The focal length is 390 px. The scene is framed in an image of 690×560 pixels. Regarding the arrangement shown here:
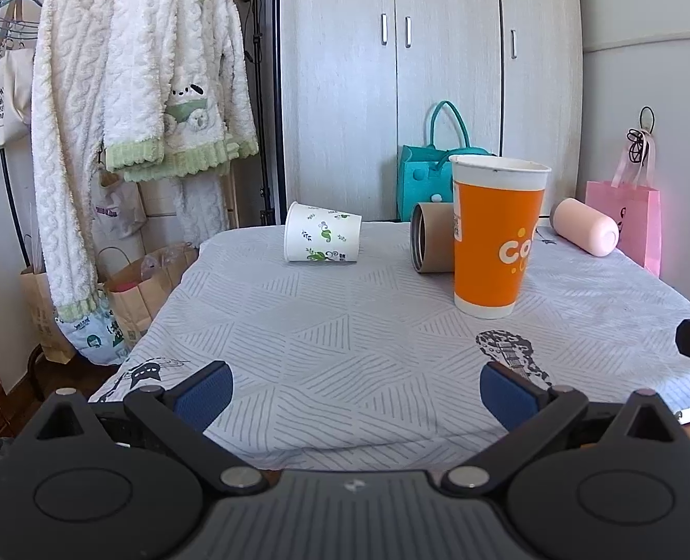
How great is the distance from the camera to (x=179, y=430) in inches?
2.93

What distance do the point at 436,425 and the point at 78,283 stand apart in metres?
0.884

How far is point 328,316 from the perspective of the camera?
339 millimetres

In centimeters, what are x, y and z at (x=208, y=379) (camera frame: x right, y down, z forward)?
(-4.5, 3.3, 12.0)

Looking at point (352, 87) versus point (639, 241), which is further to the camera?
point (352, 87)

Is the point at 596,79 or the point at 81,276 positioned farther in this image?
the point at 596,79

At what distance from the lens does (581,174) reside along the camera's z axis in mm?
1199

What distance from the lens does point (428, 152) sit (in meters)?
1.064

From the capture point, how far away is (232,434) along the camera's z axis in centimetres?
21.2

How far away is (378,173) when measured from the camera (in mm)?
1139

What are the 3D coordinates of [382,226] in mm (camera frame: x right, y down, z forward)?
(55, -78, 559)

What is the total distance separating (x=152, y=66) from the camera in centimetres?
57.6

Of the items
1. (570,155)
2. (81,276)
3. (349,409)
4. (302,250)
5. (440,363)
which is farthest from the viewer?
(570,155)

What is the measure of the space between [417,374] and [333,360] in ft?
0.202

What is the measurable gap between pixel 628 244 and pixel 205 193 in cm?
124.6

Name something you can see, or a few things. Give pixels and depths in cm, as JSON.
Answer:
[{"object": "cloth-covered table", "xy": [348, 349], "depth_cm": 29.3}, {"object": "brown cup", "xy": [432, 238], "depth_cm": 38.2}, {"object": "white leaf-print cup", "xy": [322, 233], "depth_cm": 41.6}, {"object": "pink cup", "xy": [586, 227], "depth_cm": 46.4}, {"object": "orange paper cup", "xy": [498, 237], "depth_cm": 29.4}]

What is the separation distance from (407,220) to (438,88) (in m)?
0.430

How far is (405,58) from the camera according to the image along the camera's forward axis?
99.7 centimetres
